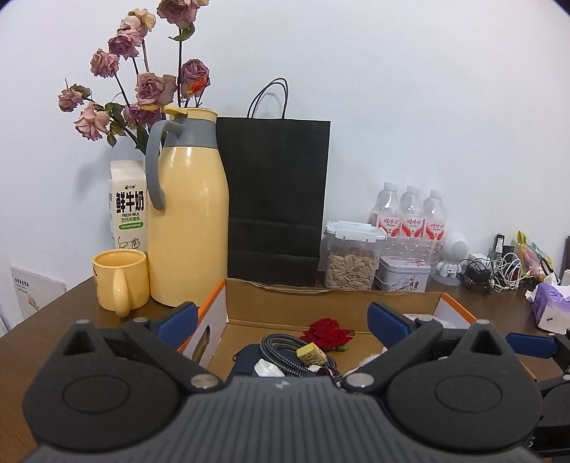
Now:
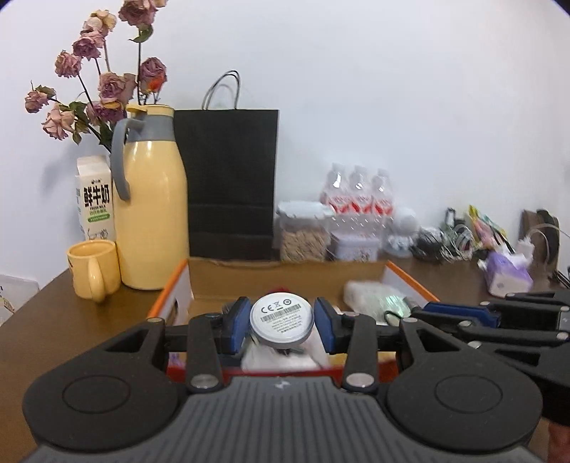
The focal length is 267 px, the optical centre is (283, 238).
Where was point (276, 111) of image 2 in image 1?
[328, 123]
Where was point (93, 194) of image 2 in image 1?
[126, 200]
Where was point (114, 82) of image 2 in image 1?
[153, 83]
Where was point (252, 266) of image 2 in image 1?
[297, 292]
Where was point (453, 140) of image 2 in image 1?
[504, 161]
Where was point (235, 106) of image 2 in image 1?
[283, 116]
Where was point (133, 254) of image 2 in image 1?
[165, 268]
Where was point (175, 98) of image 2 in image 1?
[218, 105]
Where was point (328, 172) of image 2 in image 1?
[379, 192]
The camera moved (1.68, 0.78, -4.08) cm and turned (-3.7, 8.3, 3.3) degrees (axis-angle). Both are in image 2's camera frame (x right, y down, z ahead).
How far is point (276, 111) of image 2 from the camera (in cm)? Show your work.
Match in image 1: (328, 123)
Lens distortion: too large to triangulate
Depth by eye ~ 48.2 cm
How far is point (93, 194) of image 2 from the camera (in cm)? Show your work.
Match in image 1: (126, 200)
Lens distortion: too large to triangulate
Depth by eye ~ 42.7 cm
